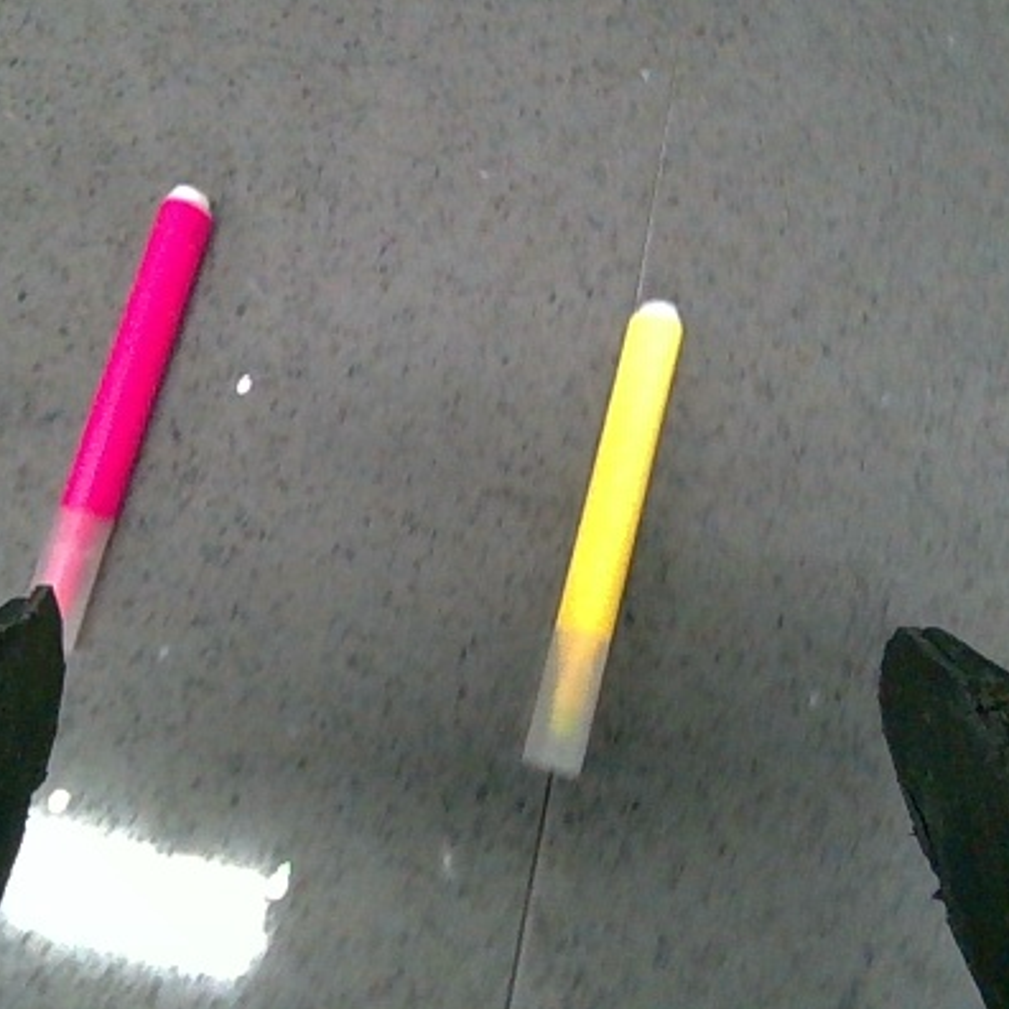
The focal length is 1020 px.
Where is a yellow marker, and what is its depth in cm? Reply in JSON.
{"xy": [559, 735], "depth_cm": 25.7}
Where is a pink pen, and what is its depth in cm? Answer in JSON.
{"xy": [123, 403], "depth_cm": 26.7}
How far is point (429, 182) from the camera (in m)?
0.306
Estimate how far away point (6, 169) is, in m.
0.296
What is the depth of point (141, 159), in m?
0.300
